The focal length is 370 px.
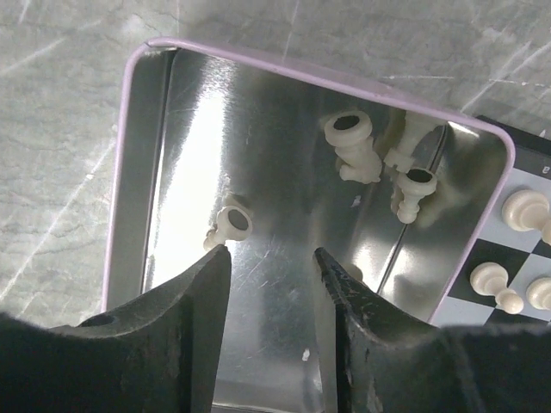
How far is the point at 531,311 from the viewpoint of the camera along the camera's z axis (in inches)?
6.89

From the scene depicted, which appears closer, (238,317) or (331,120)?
(331,120)

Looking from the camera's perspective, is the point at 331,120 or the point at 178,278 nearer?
the point at 178,278

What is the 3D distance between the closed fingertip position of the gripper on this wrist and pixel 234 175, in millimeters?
36

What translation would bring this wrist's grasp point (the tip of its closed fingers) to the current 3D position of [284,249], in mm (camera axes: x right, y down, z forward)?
(6, 2, 25)

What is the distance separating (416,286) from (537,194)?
0.199 ft

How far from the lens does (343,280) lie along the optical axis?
0.104 metres

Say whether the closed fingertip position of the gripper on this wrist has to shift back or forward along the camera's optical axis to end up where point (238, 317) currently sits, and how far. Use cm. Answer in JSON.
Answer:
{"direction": "forward", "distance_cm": 4.0}

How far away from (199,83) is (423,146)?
9.5 cm

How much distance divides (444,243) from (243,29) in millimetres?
109

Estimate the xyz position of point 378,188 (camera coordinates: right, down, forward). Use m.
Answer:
(0.045, -0.008, 0.162)

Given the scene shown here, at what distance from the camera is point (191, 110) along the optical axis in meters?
0.148

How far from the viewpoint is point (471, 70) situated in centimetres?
14.6

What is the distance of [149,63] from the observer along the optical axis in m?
0.109

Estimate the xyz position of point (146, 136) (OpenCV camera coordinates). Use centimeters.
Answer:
(-4.7, -2.6, 13.7)

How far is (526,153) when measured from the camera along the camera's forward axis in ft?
0.468

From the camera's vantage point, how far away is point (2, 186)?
16.2 centimetres

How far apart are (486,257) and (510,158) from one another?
0.231 feet

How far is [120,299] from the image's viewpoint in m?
0.145

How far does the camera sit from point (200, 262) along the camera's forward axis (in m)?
0.122

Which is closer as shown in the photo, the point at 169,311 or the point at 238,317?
the point at 169,311

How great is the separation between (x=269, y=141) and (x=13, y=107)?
10.2 cm

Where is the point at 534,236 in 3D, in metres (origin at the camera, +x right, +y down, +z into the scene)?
(0.113, 0.013, 0.158)

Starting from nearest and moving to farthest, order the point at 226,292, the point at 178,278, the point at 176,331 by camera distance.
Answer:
the point at 176,331 < the point at 178,278 < the point at 226,292

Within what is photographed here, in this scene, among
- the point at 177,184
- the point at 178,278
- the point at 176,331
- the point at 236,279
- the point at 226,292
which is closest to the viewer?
the point at 176,331

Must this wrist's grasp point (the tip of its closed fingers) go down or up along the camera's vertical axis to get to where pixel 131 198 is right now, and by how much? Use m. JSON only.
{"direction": "up", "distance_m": 0.021}

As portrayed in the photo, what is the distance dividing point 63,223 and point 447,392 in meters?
0.176
